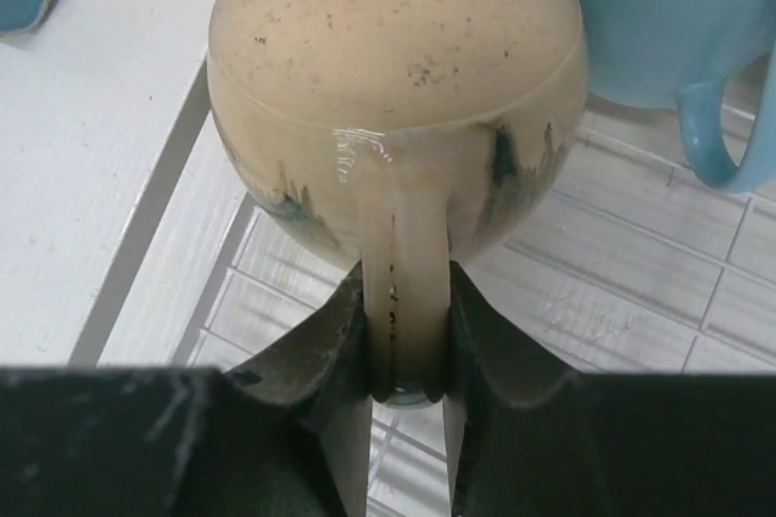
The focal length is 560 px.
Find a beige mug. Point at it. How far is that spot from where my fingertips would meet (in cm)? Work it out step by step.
Where the fingertips would meet: pixel (409, 274), depth ≈ 14.9 cm
Beige mug: pixel (398, 66), depth ≈ 10.9 cm
Forward = object depth − fingertip depth = 10.9 − 14.9 = -4.0 cm
Right of the fingertips ≈ -0.2 cm
Down from the fingertips ≈ -4.5 cm
Distance = √(forward² + right² + down²) = √((-4.0)² + (-0.2)² + (-4.5)²) = 6.0 cm
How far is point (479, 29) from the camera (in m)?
0.112
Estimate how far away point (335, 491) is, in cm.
8.2
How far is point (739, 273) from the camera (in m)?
0.229
